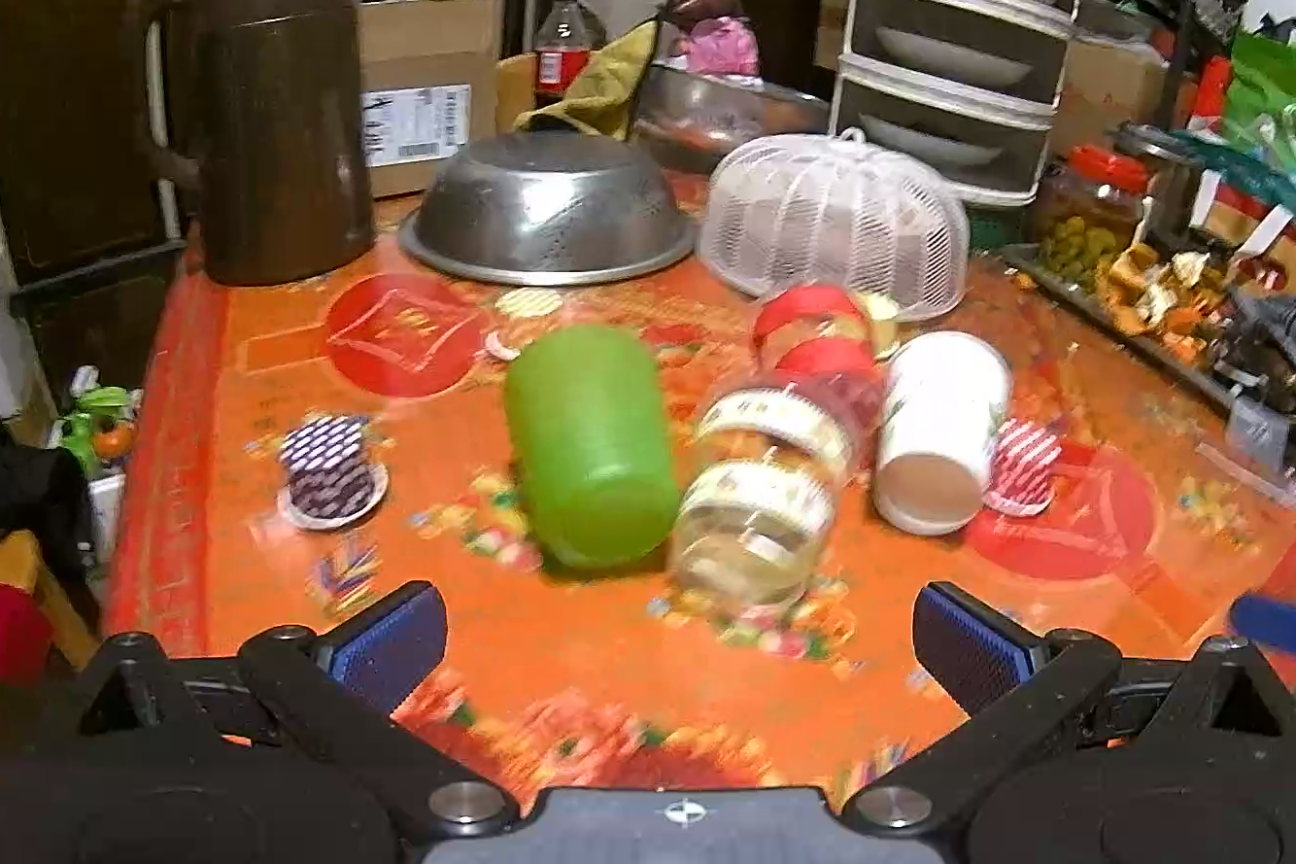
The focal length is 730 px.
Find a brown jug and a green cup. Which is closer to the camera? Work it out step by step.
Brown jug: pixel (270, 160), depth ≈ 43.6 cm
Green cup: pixel (583, 393), depth ≈ 28.2 cm
Comparison: 28.2 < 43.6
Closer to the camera: green cup
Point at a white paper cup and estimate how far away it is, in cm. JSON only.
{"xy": [950, 384], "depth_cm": 32.3}
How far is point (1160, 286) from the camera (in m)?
0.53
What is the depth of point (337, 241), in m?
0.50
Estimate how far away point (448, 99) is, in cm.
61.1
